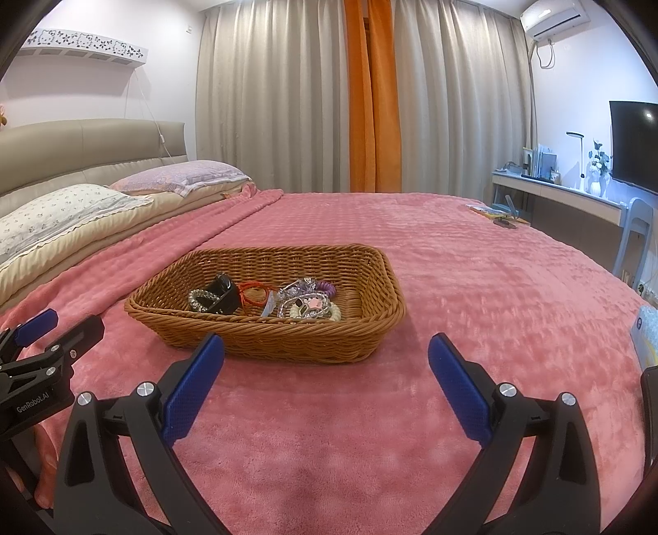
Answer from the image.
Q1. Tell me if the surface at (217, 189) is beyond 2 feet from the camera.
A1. yes

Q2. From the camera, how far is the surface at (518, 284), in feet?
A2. around 1.1 feet

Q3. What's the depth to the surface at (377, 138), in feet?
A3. around 5.9 feet

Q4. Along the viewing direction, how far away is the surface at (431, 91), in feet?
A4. around 5.2 feet

